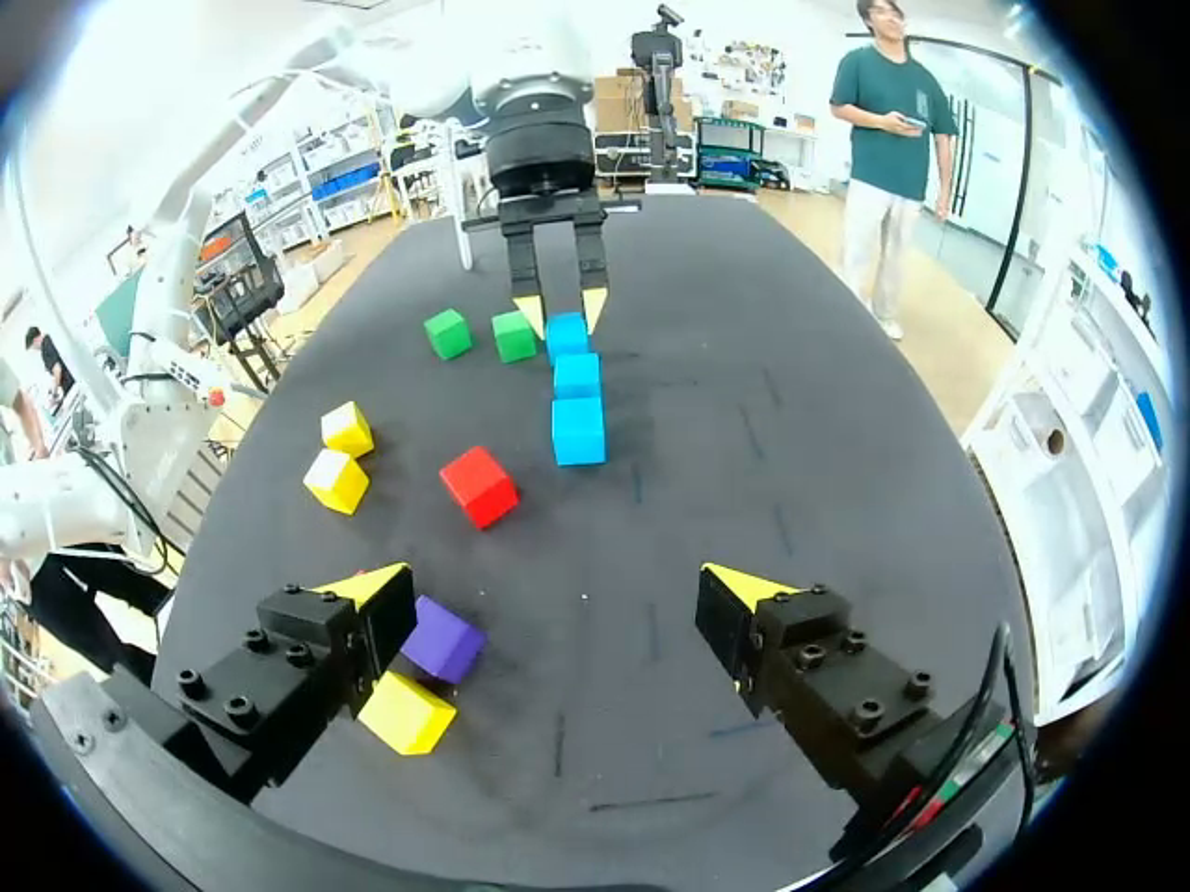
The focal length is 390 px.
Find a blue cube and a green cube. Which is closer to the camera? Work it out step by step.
Blue cube: at (581, 445), depth ≈ 23.3 cm
Green cube: at (449, 329), depth ≈ 32.1 cm
Comparison: 23.3 < 32.1
Closer: blue cube
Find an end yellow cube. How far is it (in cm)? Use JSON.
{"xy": [344, 426], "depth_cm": 25.1}
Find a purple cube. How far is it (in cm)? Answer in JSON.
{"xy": [443, 645], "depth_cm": 15.0}
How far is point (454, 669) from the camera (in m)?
0.15
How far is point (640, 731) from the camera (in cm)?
14.0
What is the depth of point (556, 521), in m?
0.22
